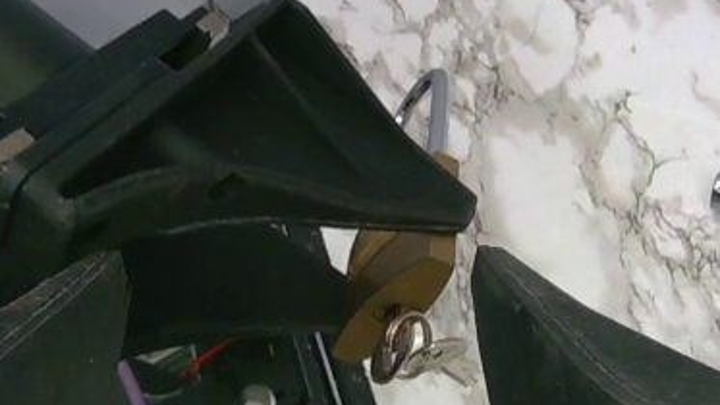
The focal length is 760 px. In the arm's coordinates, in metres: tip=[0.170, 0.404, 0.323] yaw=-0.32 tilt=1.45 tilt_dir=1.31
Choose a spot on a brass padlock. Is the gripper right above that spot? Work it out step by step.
Brass padlock: pixel (398, 272)
Where the gripper would land: (424, 365)
Gap right in the image ≈ -0.002 m
Gap up in the image ≈ 0.022 m
Image right, in the arm's axes = (cos(yaw), sin(yaw)) = (cos(-0.32), sin(-0.32)) = (0.949, -0.315)
Image up, in the arm's axes = (-sin(yaw), cos(yaw)) = (0.315, 0.949)
Move = gap right * image right + gap up * image up = -0.002 * (0.949, -0.315) + 0.022 * (0.315, 0.949) = (0.005, 0.022) m
Target = tip + move = (0.170, 0.404) + (0.005, 0.022) = (0.175, 0.426) m
Length of the move = sqrt(0.005^2 + 0.022^2) = 0.023 m
Lined up (within 0.02 m)? 0.023 >= 0.02, so no
